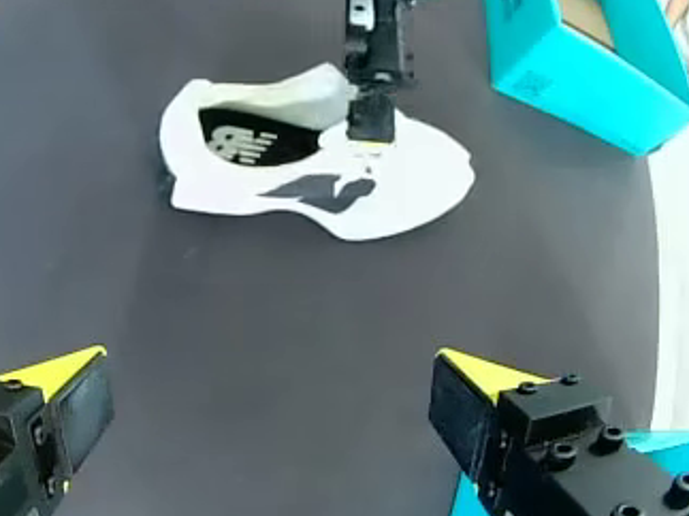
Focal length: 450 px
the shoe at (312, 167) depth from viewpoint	327 millimeters
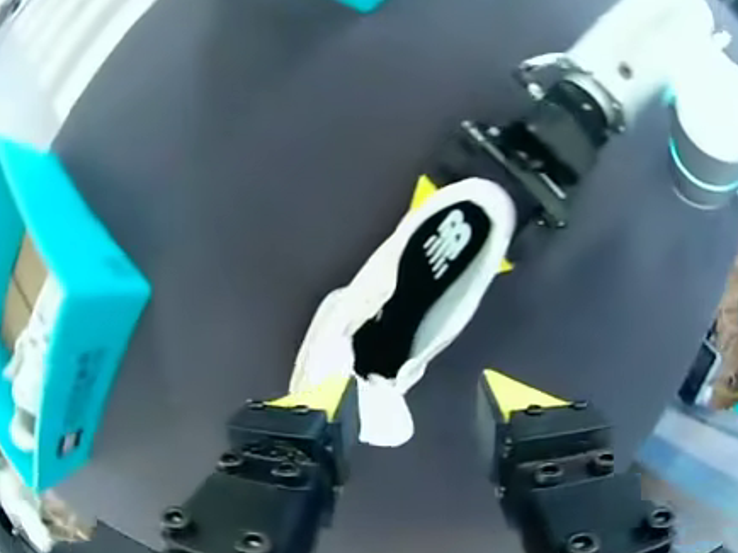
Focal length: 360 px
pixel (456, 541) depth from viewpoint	373 millimeters
